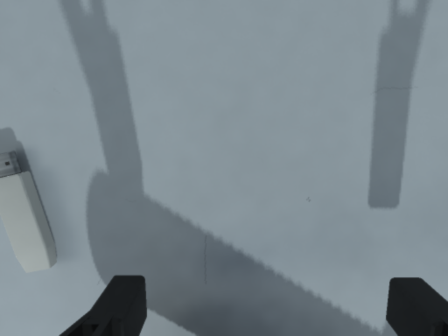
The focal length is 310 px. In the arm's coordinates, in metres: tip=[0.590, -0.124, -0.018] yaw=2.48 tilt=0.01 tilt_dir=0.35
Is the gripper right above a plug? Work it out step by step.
Plug: at (24, 216)
Going straight down, the gripper lands at: (260, 269)
Gap right in the image ≈ -0.074 m
Gap up in the image ≈ 0.020 m
Image right, in the arm's axes = (cos(yaw), sin(yaw)) = (cos(2.48), sin(2.48)) = (-0.789, 0.614)
Image up, in the arm's axes = (-sin(yaw), cos(yaw)) = (-0.614, -0.789)
Move = gap right × image right + gap up × image up = -0.074 × (-0.789, 0.614) + 0.020 × (-0.614, -0.789) = (0.046, -0.061) m
Goal = tip + move = (0.590, -0.124) + (0.046, -0.061) = (0.636, -0.185) m
Length of the move = √(0.046² + (-0.061)²) = 0.076 m
Lined up (within 0.02 m)? 0.076 ≥ 0.02, so no
